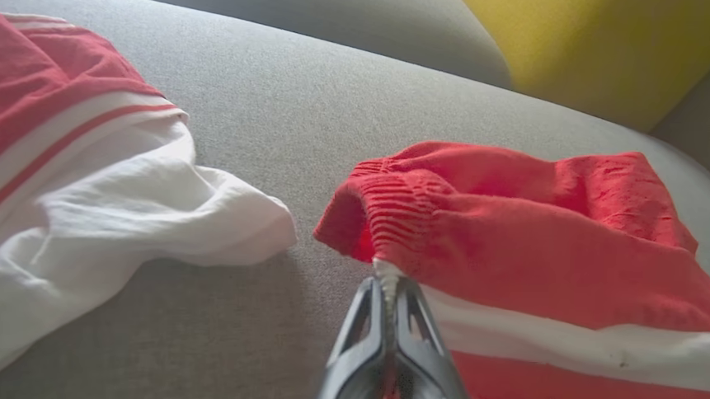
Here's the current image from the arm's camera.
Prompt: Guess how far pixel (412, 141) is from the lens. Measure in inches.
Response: 11.6 inches

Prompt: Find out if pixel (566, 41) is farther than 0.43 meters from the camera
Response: yes

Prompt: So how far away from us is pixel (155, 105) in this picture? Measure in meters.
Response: 0.210 meters

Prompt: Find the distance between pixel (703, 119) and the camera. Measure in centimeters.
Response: 67.3 centimeters

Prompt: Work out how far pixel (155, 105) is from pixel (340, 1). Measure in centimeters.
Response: 43.8 centimeters

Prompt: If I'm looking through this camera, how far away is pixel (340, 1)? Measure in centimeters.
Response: 57.7 centimeters

